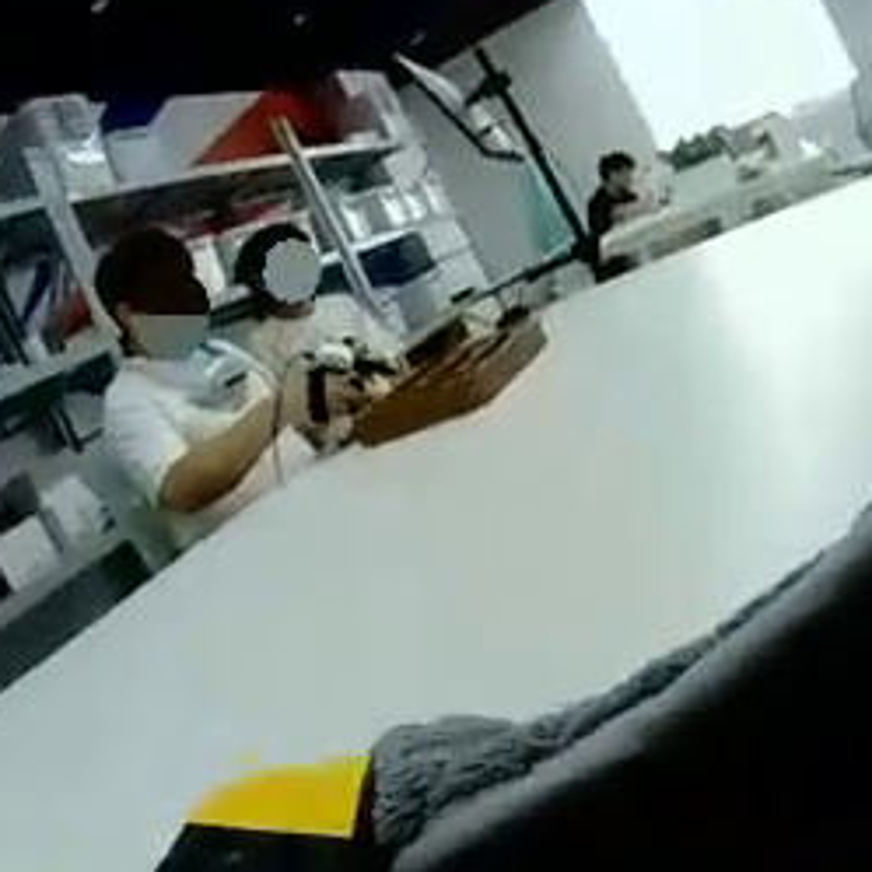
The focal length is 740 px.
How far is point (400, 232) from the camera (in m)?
4.48
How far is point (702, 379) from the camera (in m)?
0.71
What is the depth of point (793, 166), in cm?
271.3
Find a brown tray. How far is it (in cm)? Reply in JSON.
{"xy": [485, 365], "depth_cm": 115.0}
